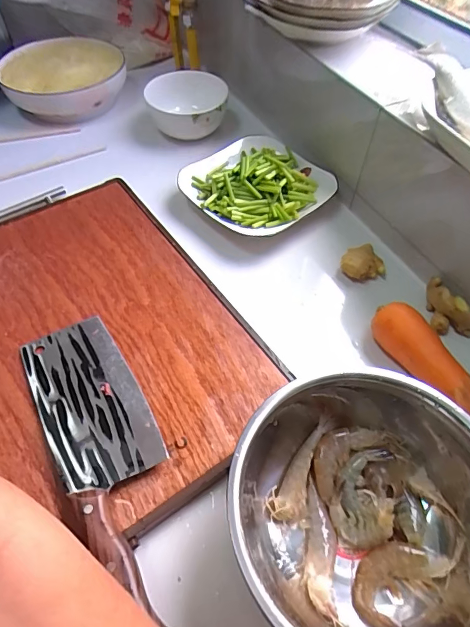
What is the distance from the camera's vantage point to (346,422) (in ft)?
1.269

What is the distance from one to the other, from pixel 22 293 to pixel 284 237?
0.317 meters

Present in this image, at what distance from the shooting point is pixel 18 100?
0.687m

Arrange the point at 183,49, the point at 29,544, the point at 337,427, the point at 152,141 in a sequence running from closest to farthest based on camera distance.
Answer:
the point at 29,544, the point at 337,427, the point at 152,141, the point at 183,49

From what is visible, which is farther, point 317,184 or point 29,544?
point 317,184

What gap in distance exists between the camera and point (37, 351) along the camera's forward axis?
42.4cm

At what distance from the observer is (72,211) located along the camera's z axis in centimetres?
55.5

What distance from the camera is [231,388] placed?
406 millimetres

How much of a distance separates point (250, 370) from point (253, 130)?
1.319ft

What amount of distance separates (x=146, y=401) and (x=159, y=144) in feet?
1.537

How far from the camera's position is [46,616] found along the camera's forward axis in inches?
7.83

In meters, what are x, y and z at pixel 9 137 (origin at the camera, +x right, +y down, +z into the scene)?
(-0.378, -0.295, 0.697)

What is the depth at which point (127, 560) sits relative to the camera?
297 millimetres

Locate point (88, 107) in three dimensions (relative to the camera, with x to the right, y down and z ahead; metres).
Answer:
(-0.244, -0.344, 0.692)

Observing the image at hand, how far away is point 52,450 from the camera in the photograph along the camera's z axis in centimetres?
36.3

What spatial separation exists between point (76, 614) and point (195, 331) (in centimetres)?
27.6

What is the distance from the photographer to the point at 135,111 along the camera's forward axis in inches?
26.56

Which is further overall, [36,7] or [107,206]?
[36,7]

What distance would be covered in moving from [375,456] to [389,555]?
0.075 metres

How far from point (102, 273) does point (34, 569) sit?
1.120ft

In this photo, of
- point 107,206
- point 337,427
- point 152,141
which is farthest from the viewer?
point 152,141

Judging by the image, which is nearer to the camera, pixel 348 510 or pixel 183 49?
pixel 348 510

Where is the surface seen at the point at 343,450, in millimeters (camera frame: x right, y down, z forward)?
(97, 123, 372)
